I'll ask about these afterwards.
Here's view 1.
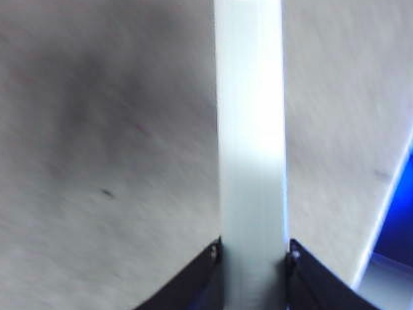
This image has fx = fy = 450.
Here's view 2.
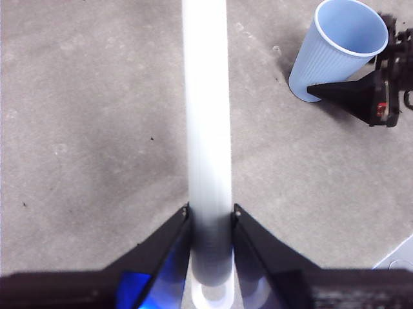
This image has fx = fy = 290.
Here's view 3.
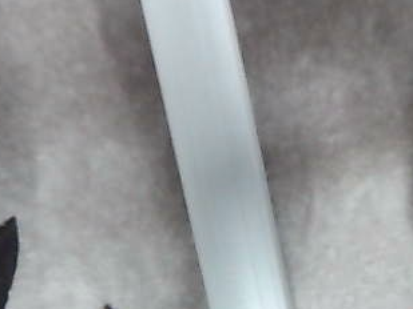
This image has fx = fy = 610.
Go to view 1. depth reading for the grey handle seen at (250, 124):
11 cm.
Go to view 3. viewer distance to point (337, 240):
15 cm.
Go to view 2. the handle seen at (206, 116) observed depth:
11 cm.
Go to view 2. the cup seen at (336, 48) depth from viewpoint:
29 cm.
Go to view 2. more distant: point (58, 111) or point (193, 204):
Point (58, 111).
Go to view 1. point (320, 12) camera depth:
24 cm.
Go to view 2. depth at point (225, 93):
11 cm.
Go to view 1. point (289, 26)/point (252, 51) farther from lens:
Point (289, 26).
